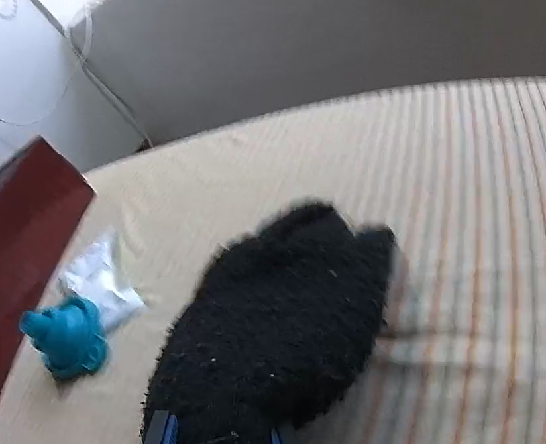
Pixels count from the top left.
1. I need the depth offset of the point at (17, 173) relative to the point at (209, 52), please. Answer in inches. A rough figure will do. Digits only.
-13
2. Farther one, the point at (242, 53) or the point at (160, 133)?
point at (160, 133)
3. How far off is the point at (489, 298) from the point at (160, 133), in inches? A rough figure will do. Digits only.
32
